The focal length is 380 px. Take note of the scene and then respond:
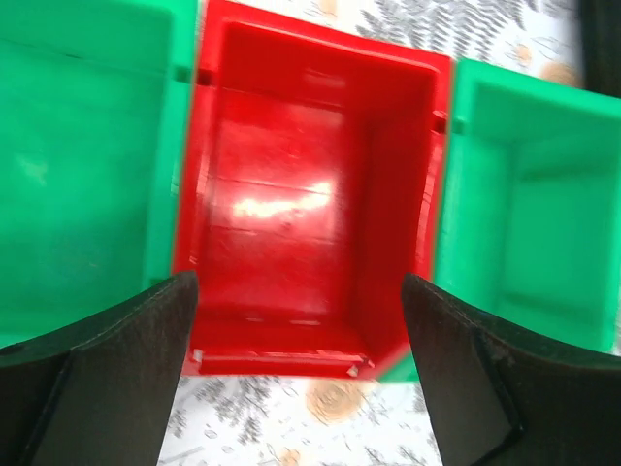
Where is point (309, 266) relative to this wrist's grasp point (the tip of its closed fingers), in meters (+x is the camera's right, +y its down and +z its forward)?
(0.005, 0.002, 0.102)

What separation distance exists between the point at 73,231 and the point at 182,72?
12.4 cm

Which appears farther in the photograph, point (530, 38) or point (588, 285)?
point (530, 38)

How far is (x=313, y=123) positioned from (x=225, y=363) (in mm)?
155

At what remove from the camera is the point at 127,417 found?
0.299 feet

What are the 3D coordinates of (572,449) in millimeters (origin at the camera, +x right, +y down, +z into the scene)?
(43, 34, 60)

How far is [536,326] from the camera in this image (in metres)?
0.253

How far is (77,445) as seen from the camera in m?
0.073

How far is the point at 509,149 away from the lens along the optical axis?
281mm

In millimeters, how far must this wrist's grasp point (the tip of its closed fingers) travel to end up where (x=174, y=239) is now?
56

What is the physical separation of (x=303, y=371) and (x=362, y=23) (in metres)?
0.227

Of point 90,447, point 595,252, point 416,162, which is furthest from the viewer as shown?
point 595,252

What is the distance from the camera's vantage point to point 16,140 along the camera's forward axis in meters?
0.212

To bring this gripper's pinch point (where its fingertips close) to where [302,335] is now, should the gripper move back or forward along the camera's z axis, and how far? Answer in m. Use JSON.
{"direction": "forward", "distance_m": 0.081}

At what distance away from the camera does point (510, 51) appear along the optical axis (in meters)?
0.283

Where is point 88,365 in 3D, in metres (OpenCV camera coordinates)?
(-0.042, 0.025, 0.074)

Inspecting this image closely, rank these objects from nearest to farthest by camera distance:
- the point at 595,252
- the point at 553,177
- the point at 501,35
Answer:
1. the point at 595,252
2. the point at 553,177
3. the point at 501,35

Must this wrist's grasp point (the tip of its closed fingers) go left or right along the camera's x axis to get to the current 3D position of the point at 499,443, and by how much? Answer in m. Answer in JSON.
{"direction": "right", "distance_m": 0.042}

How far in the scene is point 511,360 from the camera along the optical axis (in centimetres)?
7.2

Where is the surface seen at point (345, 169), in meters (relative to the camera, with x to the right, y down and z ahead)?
(0.029, -0.045, 0.254)

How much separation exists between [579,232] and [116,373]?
0.259 meters

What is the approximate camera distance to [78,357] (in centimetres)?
7.1

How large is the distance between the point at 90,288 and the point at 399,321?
0.177 meters

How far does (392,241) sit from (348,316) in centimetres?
6.9

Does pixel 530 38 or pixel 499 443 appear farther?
pixel 530 38

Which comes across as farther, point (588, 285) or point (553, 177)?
point (553, 177)

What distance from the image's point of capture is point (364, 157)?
25.6 cm
